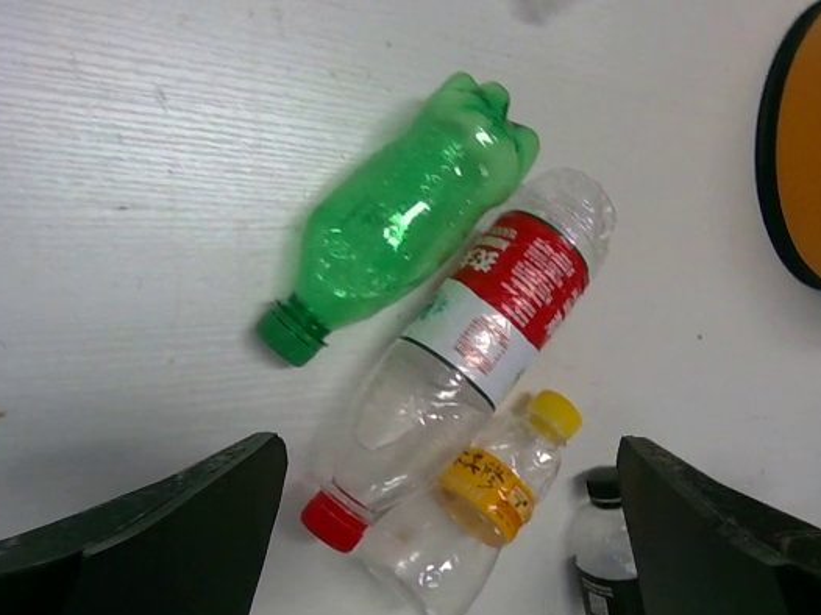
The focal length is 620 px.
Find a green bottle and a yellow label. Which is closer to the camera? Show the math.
Green bottle: at (411, 203), depth: about 27.6 cm
Yellow label: at (476, 476), depth: about 32.6 cm
Compare the depths: 27.6 < 32.6
Answer: green bottle
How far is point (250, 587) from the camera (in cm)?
13.1
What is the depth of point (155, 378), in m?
0.282
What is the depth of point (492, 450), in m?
0.339
